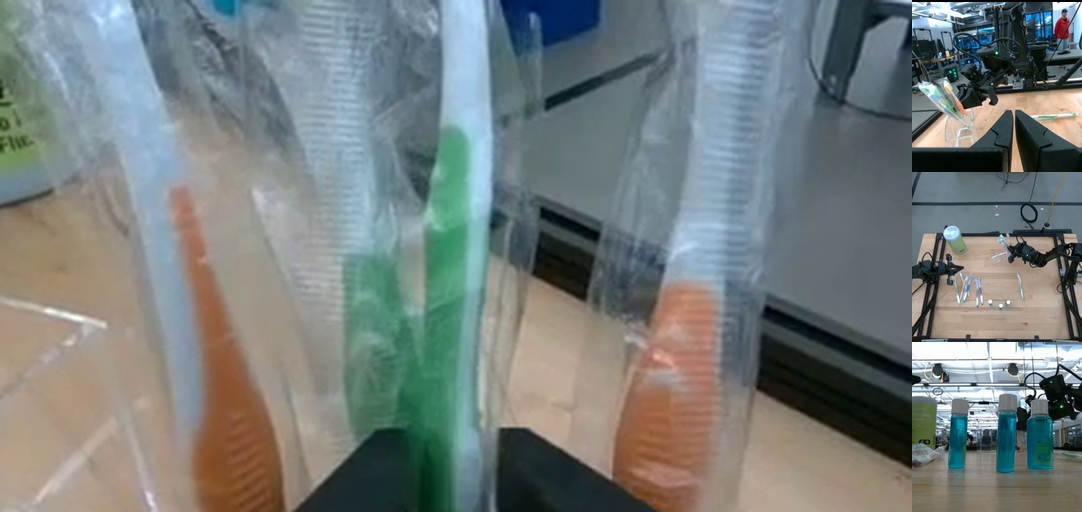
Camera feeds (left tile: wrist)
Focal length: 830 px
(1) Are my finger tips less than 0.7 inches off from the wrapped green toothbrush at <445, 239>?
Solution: no
